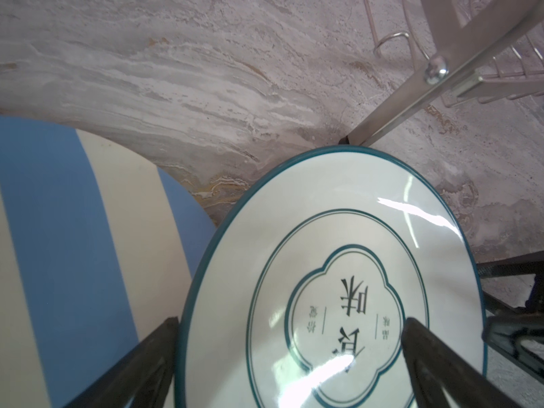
Prompt: In this image, which is closer: the point at (425, 125) or the point at (206, 45)?
Response: The point at (206, 45)

Prompt: Let me know the depth of the teal-rimmed plate @ (319, 264).
Response: 13.8 centimeters

Prompt: Tell me which of the point at (507, 207) and the point at (293, 340) is more distant from the lens.
Response: The point at (507, 207)

Prompt: Depth of the point at (359, 143) from the viewer?
Response: 14.7 centimeters

Prompt: Camera-to-point at (341, 317) range?
Response: 14.0 centimeters

Prompt: Give me the range from the camera to the point at (130, 213).
Response: 12.3 centimeters

